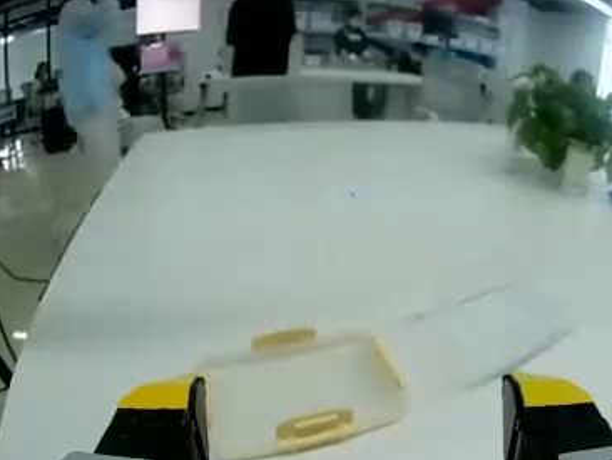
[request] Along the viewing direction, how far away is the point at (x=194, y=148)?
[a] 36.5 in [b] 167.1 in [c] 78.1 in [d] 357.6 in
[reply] a
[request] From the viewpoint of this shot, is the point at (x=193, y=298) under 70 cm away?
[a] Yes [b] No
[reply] a
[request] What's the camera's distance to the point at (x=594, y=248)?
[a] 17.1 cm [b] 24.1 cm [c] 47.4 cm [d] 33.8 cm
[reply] c
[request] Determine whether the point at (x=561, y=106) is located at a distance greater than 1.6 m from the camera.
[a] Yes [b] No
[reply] b
